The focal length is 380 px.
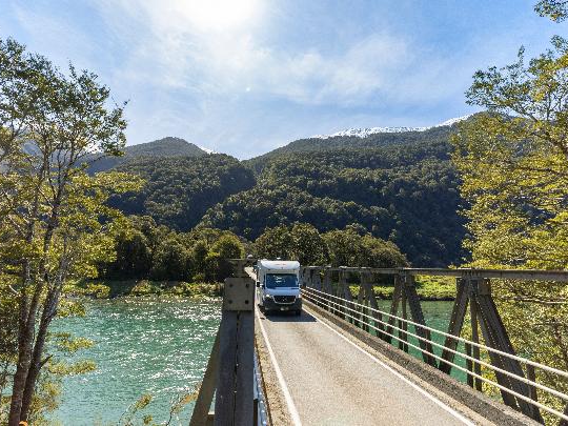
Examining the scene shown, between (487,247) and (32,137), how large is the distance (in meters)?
21.2

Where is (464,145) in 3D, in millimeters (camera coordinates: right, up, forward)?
(7327, 2736, 15483)

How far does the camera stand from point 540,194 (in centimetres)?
1468

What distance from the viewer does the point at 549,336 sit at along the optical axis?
15.5 meters

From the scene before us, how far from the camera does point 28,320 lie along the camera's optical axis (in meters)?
16.8

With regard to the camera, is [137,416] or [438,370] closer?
[438,370]

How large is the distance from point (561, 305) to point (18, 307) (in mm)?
23181

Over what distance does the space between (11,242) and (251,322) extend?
17164 millimetres

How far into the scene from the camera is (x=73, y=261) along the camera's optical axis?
702 inches

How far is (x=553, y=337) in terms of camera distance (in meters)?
15.4

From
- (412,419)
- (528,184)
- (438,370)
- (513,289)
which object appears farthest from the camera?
(513,289)

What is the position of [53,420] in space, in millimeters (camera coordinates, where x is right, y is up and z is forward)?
(-14672, -13160, 23788)

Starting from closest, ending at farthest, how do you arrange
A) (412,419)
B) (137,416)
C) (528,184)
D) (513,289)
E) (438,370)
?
(412,419) → (438,370) → (528,184) → (513,289) → (137,416)

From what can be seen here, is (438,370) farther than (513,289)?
No

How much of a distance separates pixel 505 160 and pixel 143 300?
7359cm

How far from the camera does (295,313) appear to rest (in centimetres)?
2082

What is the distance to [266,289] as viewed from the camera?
20535mm

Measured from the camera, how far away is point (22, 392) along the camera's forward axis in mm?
16459

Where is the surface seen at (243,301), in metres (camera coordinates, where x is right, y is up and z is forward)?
(-0.39, -0.85, 3.63)

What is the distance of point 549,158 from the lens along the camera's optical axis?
13.2 metres

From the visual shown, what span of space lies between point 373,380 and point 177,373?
26971 mm

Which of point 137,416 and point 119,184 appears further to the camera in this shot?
point 137,416

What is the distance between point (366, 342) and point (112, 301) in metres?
69.1
